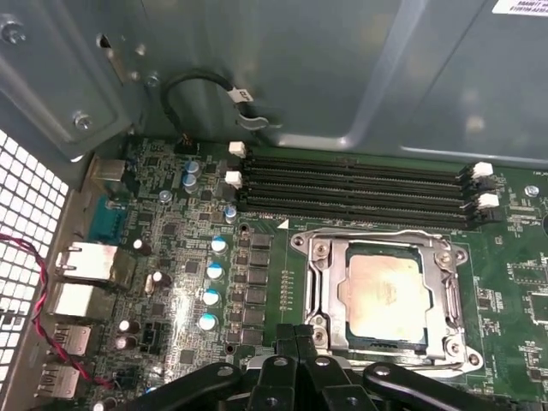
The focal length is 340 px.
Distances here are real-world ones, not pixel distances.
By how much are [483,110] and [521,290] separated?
0.103 m

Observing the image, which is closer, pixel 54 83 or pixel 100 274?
pixel 54 83

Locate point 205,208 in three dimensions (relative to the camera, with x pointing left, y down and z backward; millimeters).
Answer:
(40, -1, -203)

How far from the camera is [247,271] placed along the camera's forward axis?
0.187m

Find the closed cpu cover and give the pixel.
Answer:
[449, 295]

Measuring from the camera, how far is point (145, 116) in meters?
0.182

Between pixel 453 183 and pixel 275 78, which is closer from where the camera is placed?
pixel 275 78

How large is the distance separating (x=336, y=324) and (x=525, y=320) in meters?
0.106

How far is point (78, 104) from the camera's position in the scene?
5.42 inches

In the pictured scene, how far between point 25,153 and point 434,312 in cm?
20.4

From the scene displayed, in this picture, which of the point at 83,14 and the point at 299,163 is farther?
the point at 299,163

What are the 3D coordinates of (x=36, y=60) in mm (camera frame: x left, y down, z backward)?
(80, -51, -115)

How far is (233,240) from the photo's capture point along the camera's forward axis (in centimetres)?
19.6

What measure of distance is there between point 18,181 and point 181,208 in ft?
0.277

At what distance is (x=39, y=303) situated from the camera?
5.84 inches

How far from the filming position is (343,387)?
0.094 metres

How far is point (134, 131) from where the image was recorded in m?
0.216

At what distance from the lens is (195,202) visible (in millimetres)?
204
